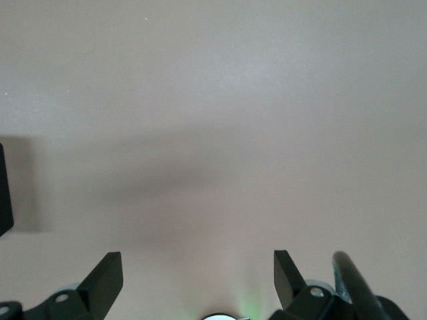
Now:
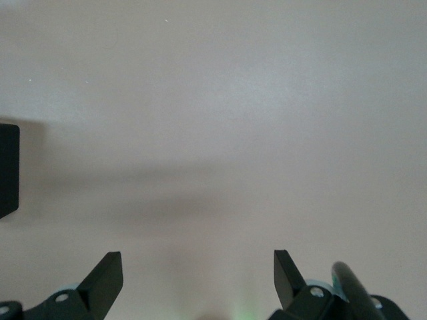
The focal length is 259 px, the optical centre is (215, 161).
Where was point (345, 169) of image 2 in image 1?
[341, 161]
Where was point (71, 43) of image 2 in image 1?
[45, 49]
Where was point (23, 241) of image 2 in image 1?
[24, 256]
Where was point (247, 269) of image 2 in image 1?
[249, 263]
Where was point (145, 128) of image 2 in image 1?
[135, 134]
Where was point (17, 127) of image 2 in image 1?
[1, 144]
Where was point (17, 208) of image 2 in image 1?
[12, 225]
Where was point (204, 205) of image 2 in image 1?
[202, 207]
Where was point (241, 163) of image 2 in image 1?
[236, 162]
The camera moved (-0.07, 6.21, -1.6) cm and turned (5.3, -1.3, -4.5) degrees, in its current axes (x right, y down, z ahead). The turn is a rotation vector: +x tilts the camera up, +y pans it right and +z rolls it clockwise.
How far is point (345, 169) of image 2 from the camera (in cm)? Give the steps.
Same point in image 1: (341, 161)
Lens distortion: small
Corrected for the turn = (341, 161) rotated by (-5.3, 1.3, 4.5) degrees = (348, 195)
Shift in y = 195 - 169 = 26 px
Pixels from centre = 195 - 161 = 34 px
Depth = (focal length · move down - pixels from centre · move ahead) / shift = (259 · 6.21 - 34 · (-1.6)) / 26 = (1608.39 - (-54.4)) / 26 = 1662.79 / 26 = 64.0 cm
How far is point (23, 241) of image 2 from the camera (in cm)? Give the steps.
Same point in image 1: (24, 256)
Lens distortion: small
Corrected for the turn = (24, 256) rotated by (-5.3, 1.3, 4.5) degrees = (18, 267)
Shift in y = 267 - 241 = 26 px
Pixels from centre = 267 - 161 = 106 px
Depth = (focal length · move down - pixels from centre · move ahead) / shift = (259 · 6.21 - 106 · (-1.6)) / 26 = (1608.39 - (-169.6)) / 26 = 1777.99 / 26 = 68.4 cm
